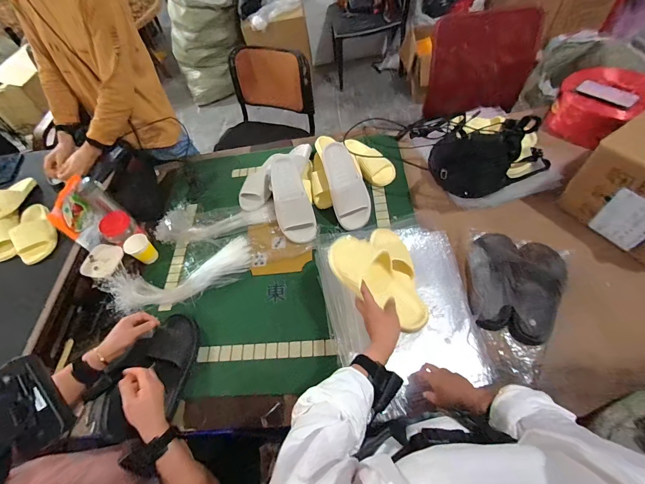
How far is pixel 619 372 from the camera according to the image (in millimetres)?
665

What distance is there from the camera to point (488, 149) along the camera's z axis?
36.00 inches

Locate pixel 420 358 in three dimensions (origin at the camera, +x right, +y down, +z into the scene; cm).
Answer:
(22.6, 26.9, 72.7)

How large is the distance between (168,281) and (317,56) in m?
1.913

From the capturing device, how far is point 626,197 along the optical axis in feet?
2.345

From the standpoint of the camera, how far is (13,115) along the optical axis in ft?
6.130

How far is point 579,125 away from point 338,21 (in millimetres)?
1496

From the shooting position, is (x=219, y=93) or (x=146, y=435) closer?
(x=146, y=435)

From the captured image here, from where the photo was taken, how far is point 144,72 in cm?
100.8

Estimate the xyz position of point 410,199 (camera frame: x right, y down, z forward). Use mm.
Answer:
(279, -135, 994)

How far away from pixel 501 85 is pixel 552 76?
224 millimetres

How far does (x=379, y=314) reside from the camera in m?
0.597

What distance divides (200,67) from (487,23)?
1751 mm

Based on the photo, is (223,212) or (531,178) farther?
(223,212)

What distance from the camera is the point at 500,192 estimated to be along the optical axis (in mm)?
931

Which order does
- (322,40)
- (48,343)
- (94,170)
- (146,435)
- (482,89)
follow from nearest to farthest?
(146,435)
(48,343)
(94,170)
(482,89)
(322,40)

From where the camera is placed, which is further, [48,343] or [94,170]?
[94,170]

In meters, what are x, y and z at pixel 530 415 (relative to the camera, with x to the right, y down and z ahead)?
(0.285, 0.238, 0.433)

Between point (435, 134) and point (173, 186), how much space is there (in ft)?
3.027

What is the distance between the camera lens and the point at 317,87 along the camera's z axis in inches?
87.63

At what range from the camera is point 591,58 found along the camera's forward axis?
3.940ft

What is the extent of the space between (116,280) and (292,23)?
180.8cm

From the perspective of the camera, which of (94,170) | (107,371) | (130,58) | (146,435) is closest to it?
(146,435)
